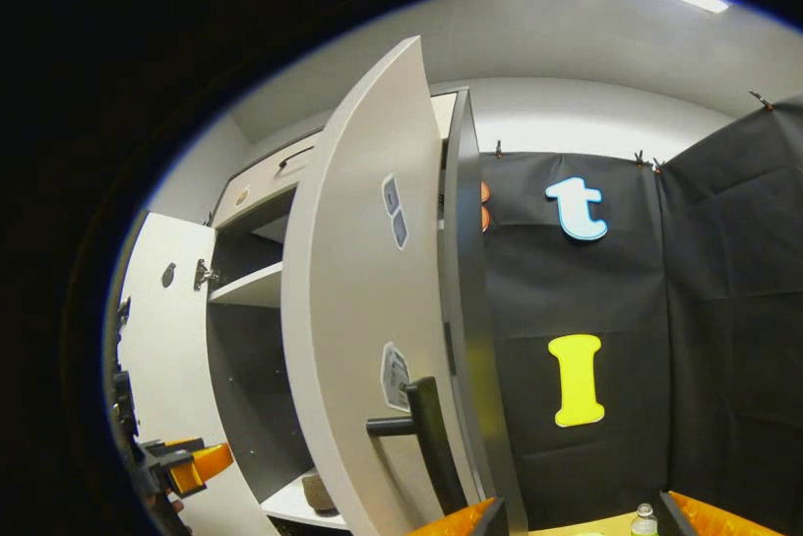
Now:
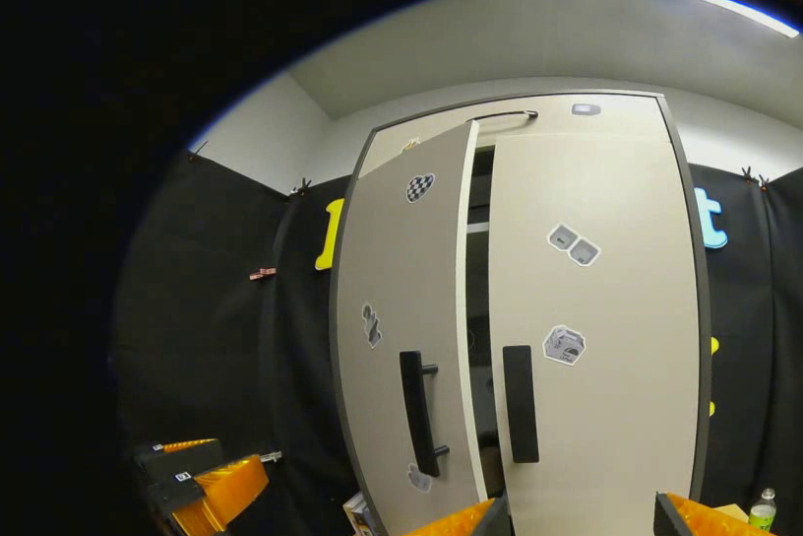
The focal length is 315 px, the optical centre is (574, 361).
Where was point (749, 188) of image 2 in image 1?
[640, 173]
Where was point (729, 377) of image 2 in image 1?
[619, 376]
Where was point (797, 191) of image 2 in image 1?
[690, 169]
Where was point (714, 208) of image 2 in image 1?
[594, 197]
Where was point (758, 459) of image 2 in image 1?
[668, 458]
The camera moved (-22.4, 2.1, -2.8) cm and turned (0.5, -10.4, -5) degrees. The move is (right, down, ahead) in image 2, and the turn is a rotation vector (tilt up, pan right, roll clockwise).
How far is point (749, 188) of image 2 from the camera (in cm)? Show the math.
Match in image 1: (640, 173)
Lens distortion: too large to triangulate
Depth by eye ≈ 99.8 cm
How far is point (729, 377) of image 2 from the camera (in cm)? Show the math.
Match in image 1: (619, 376)
Lens distortion: too large to triangulate
Depth by eye ≈ 102.3 cm
